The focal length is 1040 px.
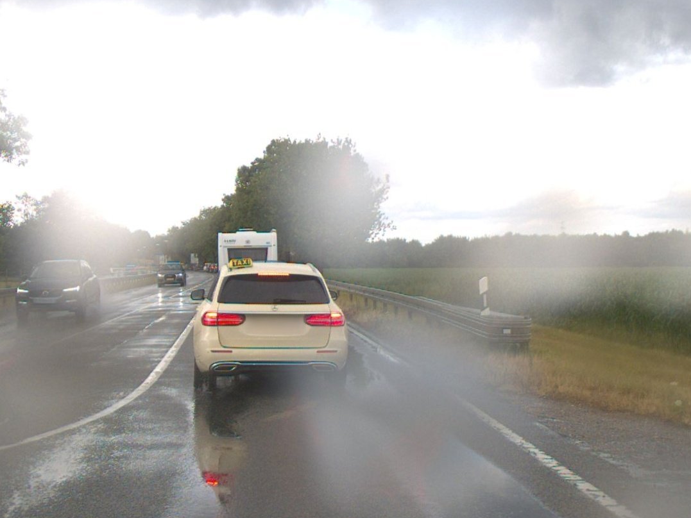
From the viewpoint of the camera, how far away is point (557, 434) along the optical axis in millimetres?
9199

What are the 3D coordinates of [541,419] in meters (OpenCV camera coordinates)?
(1.91, 1.49, 10.19)

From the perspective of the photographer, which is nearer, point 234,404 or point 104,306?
point 234,404

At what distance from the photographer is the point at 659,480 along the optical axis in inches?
290

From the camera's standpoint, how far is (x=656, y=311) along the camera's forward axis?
27645 mm

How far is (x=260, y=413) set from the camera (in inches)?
441

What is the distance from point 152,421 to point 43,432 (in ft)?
3.93

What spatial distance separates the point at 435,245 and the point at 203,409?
18.4 feet

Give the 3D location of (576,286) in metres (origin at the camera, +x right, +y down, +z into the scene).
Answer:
(7.61, 0.87, 34.44)

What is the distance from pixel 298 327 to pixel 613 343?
17321mm

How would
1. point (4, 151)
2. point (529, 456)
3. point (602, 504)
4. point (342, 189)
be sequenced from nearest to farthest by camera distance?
1. point (602, 504)
2. point (529, 456)
3. point (4, 151)
4. point (342, 189)

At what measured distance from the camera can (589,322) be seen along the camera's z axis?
105ft

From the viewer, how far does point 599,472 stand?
774 centimetres

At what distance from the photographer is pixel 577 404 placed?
37.0 feet

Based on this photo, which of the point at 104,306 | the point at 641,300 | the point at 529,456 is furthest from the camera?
the point at 104,306

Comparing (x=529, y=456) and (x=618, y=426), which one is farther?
(x=618, y=426)

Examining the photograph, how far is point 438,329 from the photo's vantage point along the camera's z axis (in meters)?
19.6

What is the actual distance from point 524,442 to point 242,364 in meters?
3.67

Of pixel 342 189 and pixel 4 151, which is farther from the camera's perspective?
pixel 342 189

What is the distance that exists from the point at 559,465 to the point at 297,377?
4.06 meters

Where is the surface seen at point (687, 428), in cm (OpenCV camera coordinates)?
(328, 155, 1008)

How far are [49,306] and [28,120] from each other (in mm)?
15472

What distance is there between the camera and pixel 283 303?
11.5m
